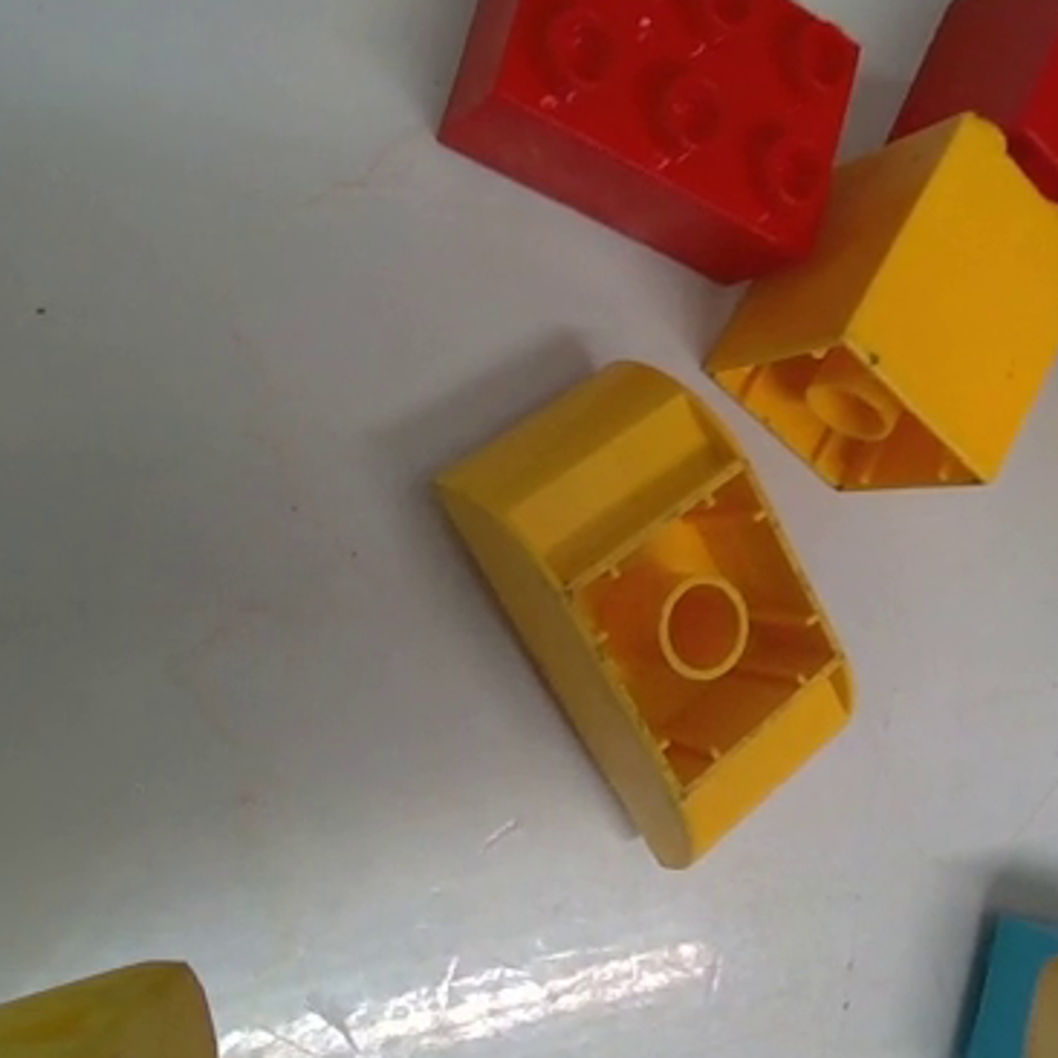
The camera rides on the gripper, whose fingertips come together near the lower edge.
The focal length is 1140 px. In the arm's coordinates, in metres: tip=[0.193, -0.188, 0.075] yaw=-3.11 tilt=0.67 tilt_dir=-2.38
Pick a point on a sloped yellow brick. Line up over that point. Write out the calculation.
Sloped yellow brick: pixel (657, 614)
Spot straight below the gripper: (376, 862)
Gap right in the image ≈ 0.029 m
Gap up in the image ≈ 0.031 m
Image right, in the arm's axes = (cos(yaw), sin(yaw)) = (cos(-3.11), sin(-3.11)) = (-1.000, -0.032)
Image up, in the arm's axes = (-sin(yaw), cos(yaw)) = (0.032, -1.000)
Move = gap right × image right + gap up × image up = 0.029 × (-1.000, -0.032) + 0.031 × (0.032, -1.000) = (-0.028, -0.032) m
Goal = tip + move = (0.193, -0.188) + (-0.028, -0.032) = (0.165, -0.220) m
Distance to move = √((-0.028)² + (-0.032)²) = 0.043 m
Lined up before the move (within 0.02 m)? 0.043 ≥ 0.02, so no
